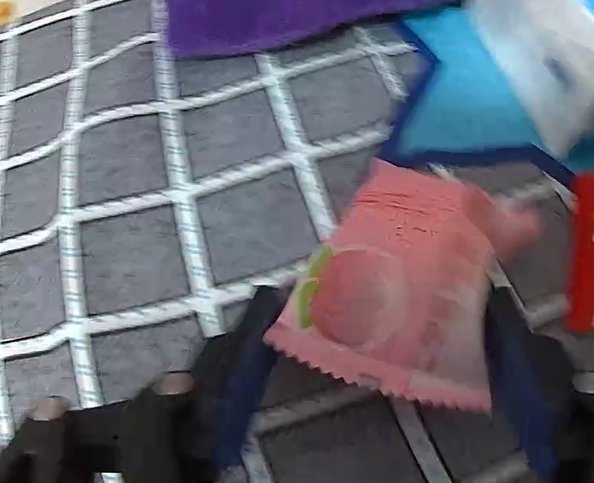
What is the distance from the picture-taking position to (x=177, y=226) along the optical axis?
0.472 ft

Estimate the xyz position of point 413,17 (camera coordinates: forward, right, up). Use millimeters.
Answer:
(175, 49, 98)

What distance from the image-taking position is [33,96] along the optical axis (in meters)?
0.173

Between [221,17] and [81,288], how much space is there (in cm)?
11.3

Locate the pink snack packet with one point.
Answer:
(402, 296)

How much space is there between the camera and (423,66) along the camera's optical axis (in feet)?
0.536

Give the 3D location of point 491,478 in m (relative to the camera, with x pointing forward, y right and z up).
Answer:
(0.100, 0.047, -0.065)

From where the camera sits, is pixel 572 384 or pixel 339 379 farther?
pixel 339 379

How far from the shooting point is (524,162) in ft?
0.468

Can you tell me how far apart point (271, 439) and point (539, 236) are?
102 mm

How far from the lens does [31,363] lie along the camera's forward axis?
0.418 ft

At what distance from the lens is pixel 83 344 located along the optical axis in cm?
12.8

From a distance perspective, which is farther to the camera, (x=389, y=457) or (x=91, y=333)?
(x=91, y=333)

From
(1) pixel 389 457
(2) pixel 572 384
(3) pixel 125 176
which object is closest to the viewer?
(2) pixel 572 384

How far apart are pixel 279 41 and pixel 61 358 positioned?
0.457 ft

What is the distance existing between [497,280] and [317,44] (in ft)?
0.379

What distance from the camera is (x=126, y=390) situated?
0.400ft

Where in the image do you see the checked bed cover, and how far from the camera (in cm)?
(61, 186), 15.3 cm

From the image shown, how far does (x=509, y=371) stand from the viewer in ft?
0.266
